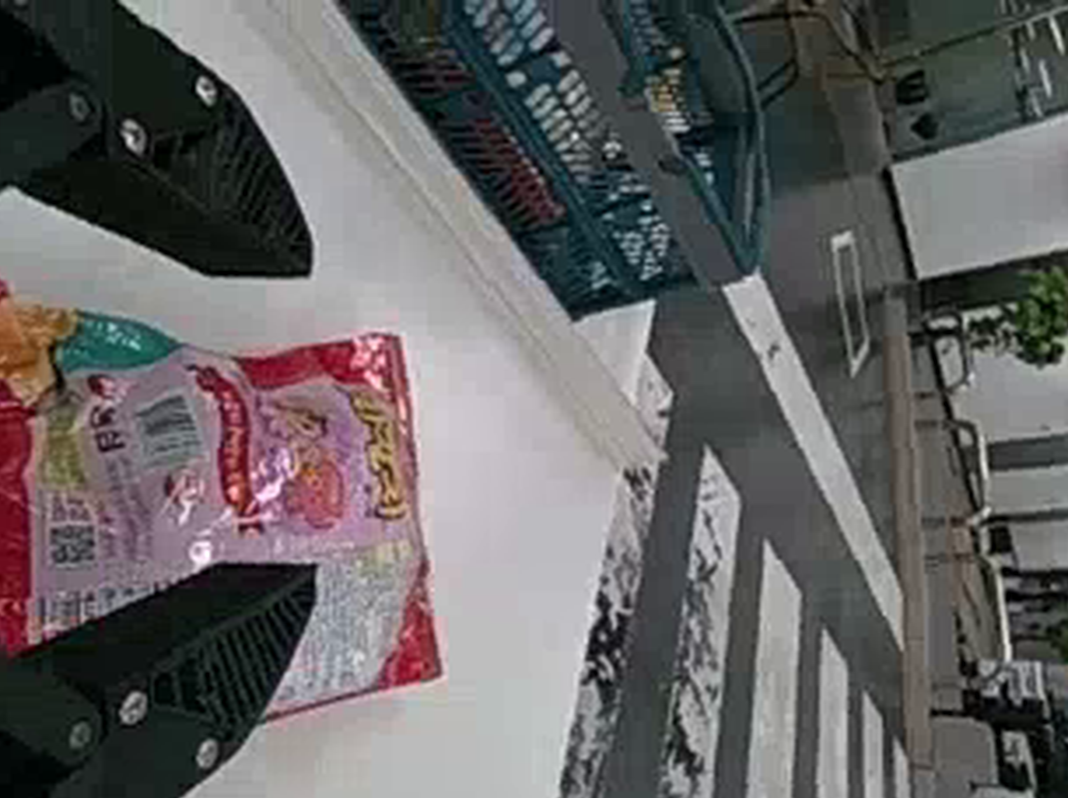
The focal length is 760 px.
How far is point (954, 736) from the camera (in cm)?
575.9
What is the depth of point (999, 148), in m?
8.88
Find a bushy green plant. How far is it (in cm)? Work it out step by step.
Pixel: (1031, 323)
Edges: (1012, 303), (1064, 354)
Apparent span = sqrt((1064 - 1012)^2 + (354 - 303)^2) = 73 px
Actual span ≈ 72.2 cm
Distance from the camera = focal length * actual span / apparent span = 760 * 72.2 / 73 = 751.7 cm
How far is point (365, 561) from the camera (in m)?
0.34
